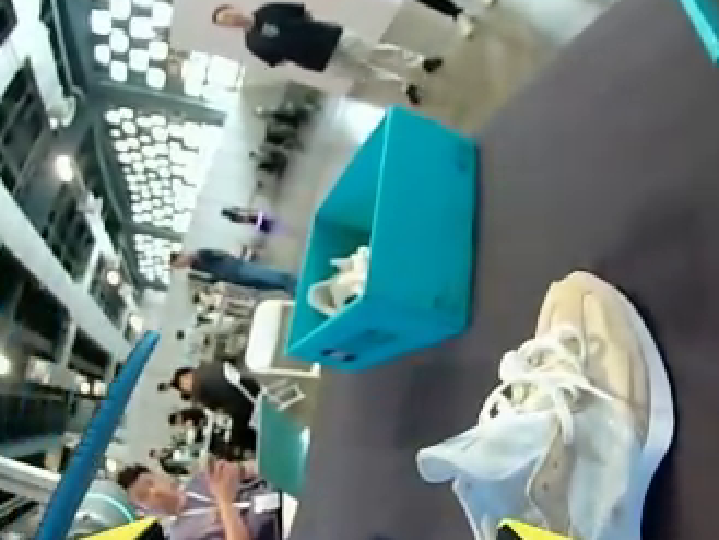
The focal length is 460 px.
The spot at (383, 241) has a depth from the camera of 53.0 cm.
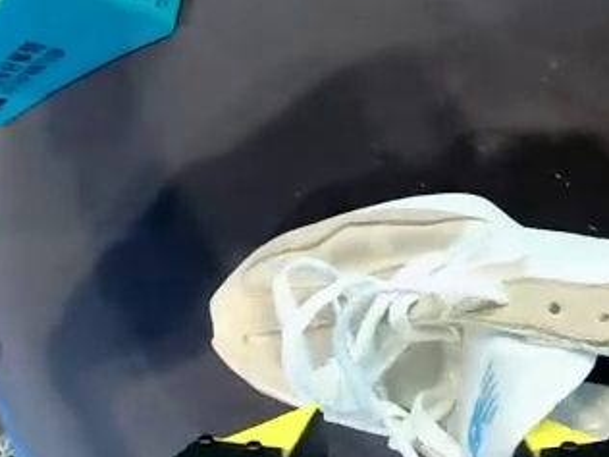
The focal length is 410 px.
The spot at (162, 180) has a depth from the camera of 28.0 cm.
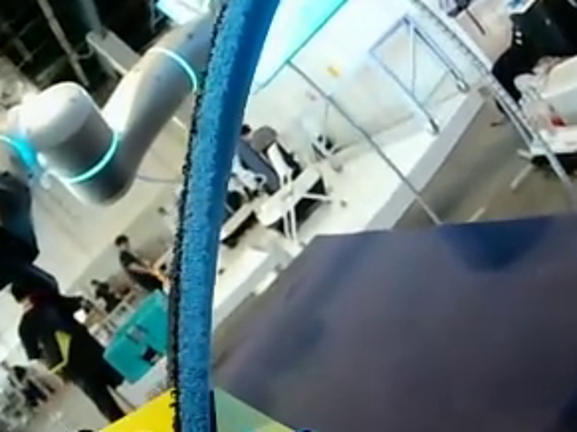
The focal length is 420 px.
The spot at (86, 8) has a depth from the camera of 517.8 cm.
